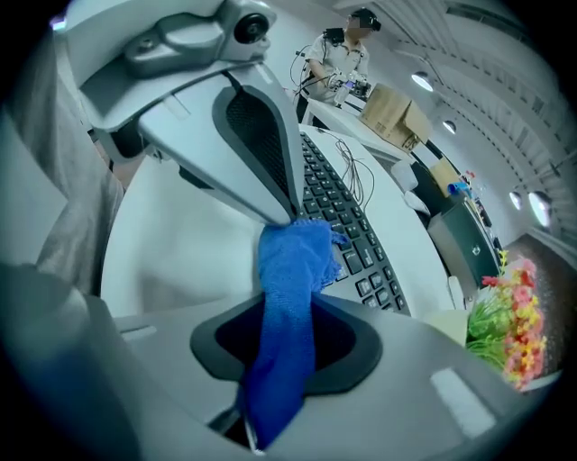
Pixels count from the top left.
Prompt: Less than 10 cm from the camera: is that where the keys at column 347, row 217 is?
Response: No

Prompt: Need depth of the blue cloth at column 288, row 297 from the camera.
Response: 8.3 cm

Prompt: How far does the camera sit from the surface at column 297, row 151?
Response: 9.0 cm

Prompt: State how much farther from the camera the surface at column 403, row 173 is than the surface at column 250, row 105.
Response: 27.8 cm

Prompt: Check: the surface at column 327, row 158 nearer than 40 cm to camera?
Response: Yes

